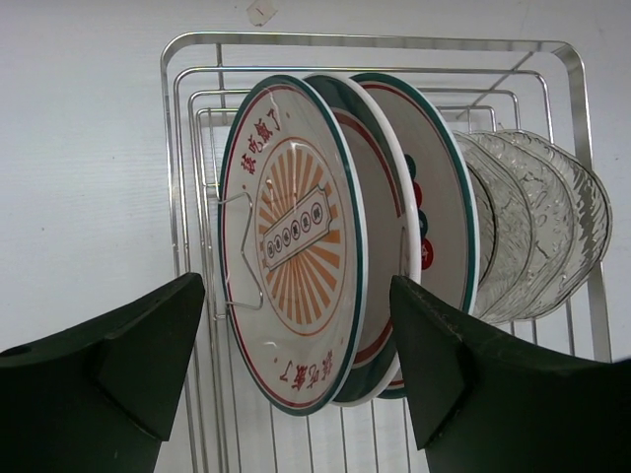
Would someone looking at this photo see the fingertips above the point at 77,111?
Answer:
No.
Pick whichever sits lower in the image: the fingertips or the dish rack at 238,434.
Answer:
In the image, the dish rack at 238,434 appears lower than the fingertips.
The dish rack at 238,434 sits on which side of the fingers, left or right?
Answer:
Confirmed: left.
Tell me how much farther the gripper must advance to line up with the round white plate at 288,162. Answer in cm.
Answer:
About 10.7 cm.
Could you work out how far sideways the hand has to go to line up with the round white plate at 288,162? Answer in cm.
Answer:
0.8 cm left, approximately.
